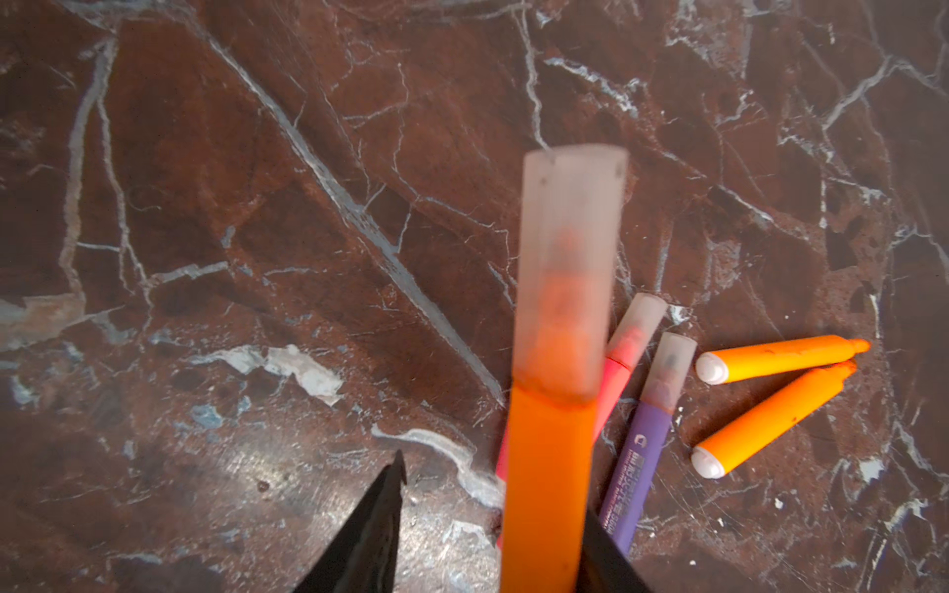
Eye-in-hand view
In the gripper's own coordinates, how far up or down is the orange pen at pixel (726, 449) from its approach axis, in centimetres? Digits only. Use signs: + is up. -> -5.3
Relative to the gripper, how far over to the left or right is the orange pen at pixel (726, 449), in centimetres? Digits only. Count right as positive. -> 12.9
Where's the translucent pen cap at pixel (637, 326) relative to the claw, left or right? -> right
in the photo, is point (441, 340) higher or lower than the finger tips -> higher
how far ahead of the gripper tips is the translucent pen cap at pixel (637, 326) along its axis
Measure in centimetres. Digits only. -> 7.3
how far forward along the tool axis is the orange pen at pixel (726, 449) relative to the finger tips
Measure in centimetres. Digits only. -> 5.4
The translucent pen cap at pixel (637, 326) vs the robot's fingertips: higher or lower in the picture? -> higher
